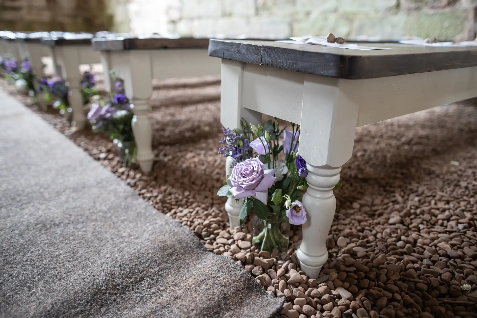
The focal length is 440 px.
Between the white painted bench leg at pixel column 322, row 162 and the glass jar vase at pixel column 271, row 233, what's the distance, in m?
0.246 metres
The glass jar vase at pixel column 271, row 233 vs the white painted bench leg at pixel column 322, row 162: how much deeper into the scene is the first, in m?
0.174 metres
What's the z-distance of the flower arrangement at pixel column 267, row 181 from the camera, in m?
0.845 metres
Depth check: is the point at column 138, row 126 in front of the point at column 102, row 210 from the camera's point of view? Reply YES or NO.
NO
